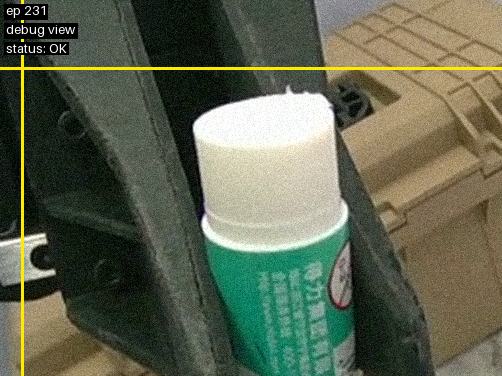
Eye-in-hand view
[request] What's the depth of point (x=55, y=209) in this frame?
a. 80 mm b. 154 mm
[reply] b. 154 mm
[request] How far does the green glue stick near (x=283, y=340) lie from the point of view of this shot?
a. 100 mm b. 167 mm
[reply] a. 100 mm
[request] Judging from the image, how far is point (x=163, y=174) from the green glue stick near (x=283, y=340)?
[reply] 31 mm
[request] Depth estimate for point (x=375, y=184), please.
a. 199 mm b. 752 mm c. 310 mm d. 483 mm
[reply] d. 483 mm
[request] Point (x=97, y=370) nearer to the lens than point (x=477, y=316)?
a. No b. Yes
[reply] b. Yes
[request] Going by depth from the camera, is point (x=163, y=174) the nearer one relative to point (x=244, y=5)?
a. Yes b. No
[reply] a. Yes
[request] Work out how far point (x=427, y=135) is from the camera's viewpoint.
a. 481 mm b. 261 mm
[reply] a. 481 mm
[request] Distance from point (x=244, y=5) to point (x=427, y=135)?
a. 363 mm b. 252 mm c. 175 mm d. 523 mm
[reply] a. 363 mm
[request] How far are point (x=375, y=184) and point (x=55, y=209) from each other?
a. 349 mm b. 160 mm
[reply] a. 349 mm
